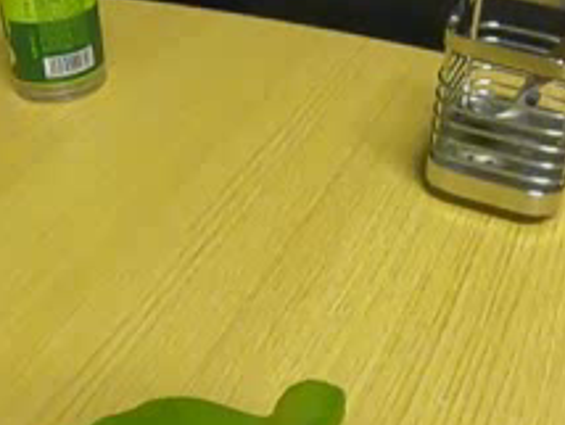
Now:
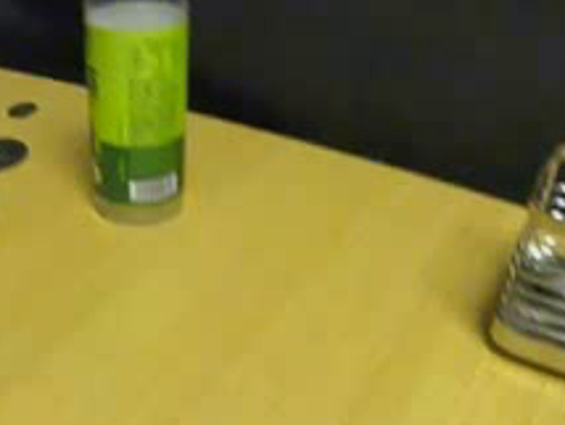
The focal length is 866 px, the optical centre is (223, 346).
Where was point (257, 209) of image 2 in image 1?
[179, 78]
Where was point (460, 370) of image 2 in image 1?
[393, 215]
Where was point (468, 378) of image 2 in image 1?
[401, 222]
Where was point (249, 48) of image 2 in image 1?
out of view
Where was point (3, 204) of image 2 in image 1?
out of view
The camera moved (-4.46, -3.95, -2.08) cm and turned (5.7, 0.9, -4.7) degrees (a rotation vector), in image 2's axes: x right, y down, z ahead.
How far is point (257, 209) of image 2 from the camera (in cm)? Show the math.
Same point in image 1: (179, 78)
Lens distortion: too large to triangulate
Estimated depth ≈ 57.9 cm
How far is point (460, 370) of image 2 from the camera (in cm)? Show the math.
Same point in image 1: (393, 215)
Lens distortion: too large to triangulate
Estimated depth ≈ 45.7 cm
